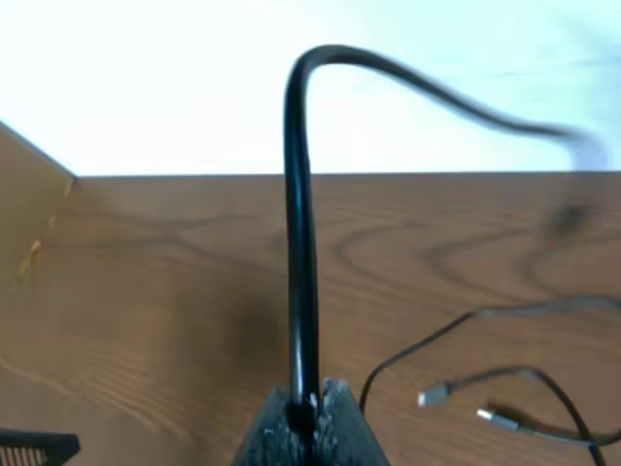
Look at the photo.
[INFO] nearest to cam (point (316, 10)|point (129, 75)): point (316, 10)
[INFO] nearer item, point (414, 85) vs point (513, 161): point (414, 85)
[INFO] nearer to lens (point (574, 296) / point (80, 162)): point (574, 296)
